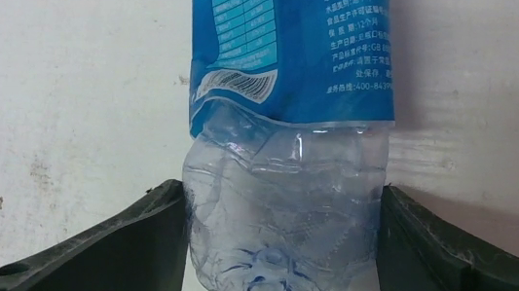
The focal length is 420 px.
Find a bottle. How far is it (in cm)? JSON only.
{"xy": [292, 111], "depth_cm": 12.6}
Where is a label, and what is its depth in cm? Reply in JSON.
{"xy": [292, 48], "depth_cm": 12.7}
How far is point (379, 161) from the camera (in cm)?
12.7
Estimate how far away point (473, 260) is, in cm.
8.0
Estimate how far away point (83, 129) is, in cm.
20.9
